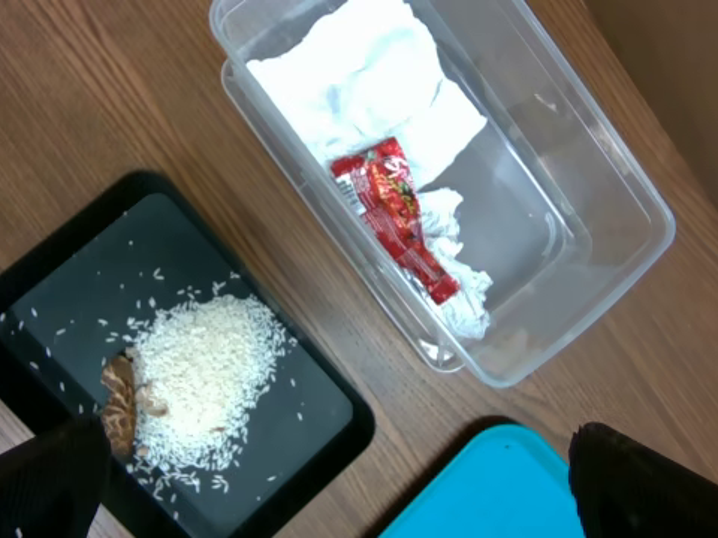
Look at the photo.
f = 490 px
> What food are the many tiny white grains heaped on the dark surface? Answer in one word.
Rice
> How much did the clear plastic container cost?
I can't tell the container's price from the photo.
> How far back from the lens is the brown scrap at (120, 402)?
35 centimeters or so.
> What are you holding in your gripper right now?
I don't appear to be holding anything.
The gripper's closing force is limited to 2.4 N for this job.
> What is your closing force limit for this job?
My closing force limit is 2.4 N.
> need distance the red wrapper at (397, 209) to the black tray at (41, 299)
Roughly 28 centimeters in a straight line.
